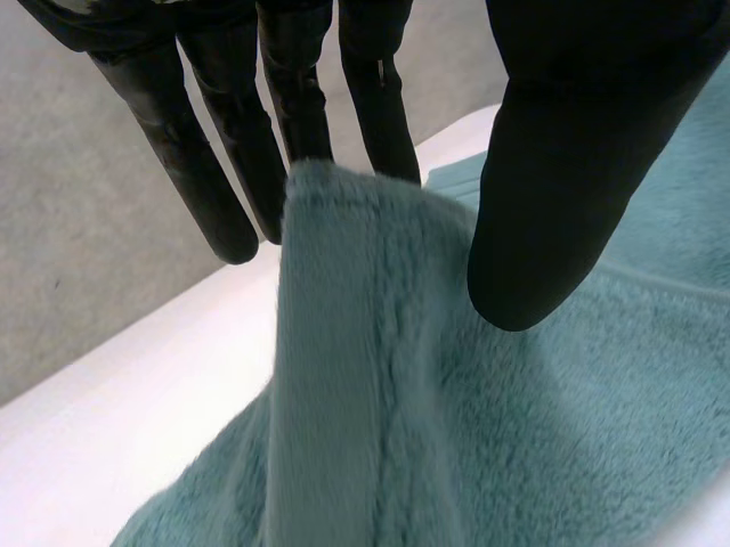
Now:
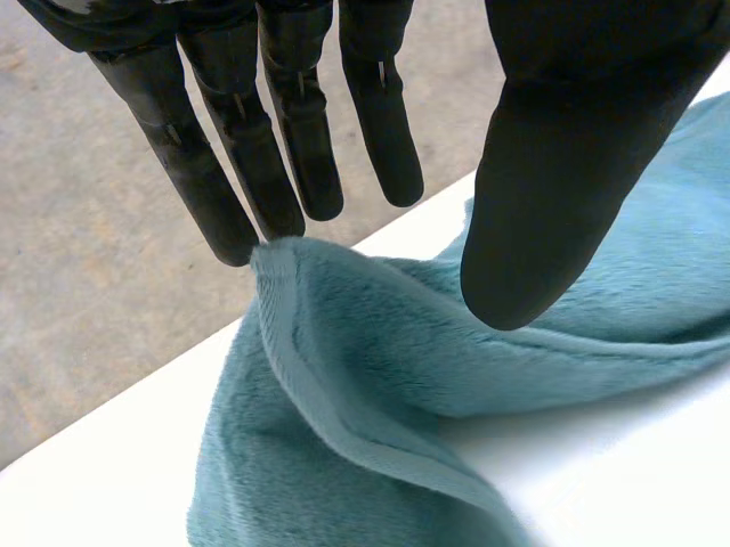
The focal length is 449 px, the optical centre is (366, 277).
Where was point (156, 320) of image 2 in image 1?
[17, 343]
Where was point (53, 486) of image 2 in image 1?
out of view
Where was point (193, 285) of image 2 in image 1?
[60, 304]
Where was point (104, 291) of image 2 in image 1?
out of view
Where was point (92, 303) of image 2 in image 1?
out of view
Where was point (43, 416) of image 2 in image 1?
out of view
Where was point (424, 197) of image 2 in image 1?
hidden
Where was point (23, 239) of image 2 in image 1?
out of view
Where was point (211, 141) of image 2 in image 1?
[78, 154]
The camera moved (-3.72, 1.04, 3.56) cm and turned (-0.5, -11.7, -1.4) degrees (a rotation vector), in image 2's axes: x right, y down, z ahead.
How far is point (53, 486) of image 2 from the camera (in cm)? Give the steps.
In image 1: out of view, so can't triangulate
Estimated depth ≈ 45.2 cm
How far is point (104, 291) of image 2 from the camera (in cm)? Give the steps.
In image 1: out of view, so can't triangulate
Estimated depth ≈ 58.7 cm
